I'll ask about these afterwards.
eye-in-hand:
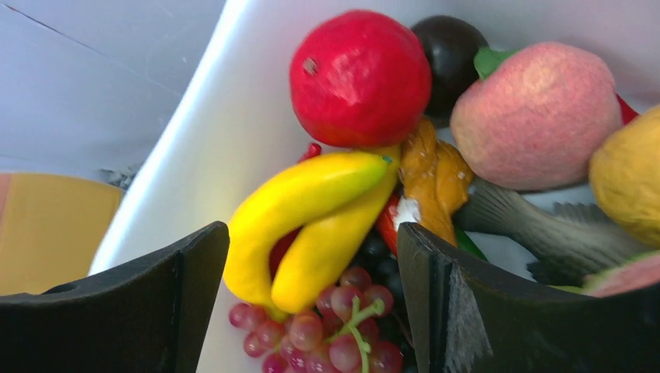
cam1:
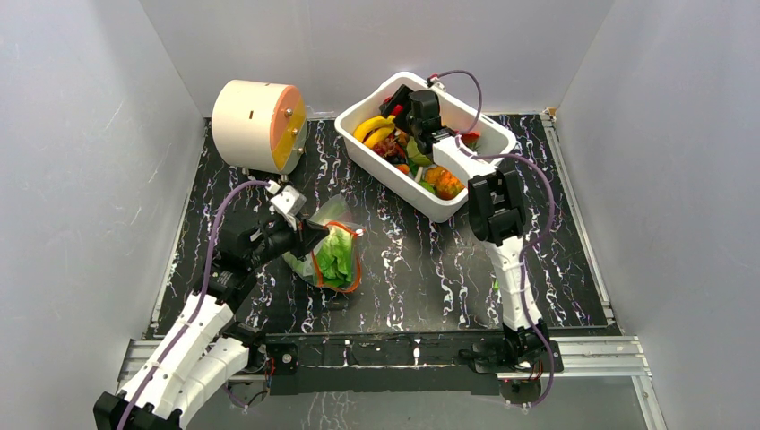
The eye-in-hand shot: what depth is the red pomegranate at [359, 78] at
14.9 centimetres
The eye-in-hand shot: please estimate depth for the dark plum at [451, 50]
18.6 centimetres
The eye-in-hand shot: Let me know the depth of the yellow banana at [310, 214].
19.4 centimetres
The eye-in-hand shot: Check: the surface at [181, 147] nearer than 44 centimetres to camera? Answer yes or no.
yes
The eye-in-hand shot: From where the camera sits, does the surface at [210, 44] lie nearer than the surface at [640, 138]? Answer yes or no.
no
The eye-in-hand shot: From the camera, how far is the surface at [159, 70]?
31.8 centimetres
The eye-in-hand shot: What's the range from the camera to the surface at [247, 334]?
24.1 centimetres
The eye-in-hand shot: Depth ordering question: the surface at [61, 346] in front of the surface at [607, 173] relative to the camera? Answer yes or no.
yes
